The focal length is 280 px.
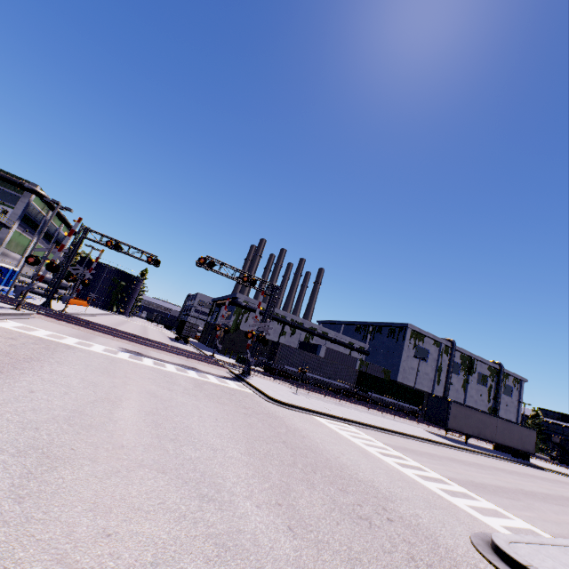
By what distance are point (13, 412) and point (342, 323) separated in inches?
2683

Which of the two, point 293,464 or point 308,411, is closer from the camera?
point 293,464

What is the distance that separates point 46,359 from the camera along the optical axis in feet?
34.3

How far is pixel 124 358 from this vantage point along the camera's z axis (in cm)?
1583

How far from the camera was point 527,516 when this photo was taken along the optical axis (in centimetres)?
1056

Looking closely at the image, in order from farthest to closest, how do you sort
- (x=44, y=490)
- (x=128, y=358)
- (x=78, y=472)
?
(x=128, y=358) → (x=78, y=472) → (x=44, y=490)

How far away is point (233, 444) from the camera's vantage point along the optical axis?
799 cm

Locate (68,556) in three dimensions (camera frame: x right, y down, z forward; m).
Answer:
(-2.33, 2.92, 3.06)

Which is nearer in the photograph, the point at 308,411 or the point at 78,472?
the point at 78,472

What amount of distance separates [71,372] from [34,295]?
44.8 meters

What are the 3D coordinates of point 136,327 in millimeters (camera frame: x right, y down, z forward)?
(-25349, 7384, 48719)

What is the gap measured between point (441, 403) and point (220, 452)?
2954 cm

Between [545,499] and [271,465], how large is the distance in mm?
17281

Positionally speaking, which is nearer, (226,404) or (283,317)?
(226,404)

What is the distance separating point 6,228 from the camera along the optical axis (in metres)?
39.4

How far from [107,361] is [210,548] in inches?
484

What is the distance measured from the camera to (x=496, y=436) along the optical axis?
30.8m

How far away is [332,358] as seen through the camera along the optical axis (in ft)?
159

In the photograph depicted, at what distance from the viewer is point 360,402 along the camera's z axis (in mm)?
38438

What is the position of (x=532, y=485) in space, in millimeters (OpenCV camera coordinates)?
(15763, 12774, 18047)

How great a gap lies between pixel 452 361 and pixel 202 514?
63.0 metres

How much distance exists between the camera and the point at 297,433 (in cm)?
1170

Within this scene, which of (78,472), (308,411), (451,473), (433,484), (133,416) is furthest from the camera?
(308,411)
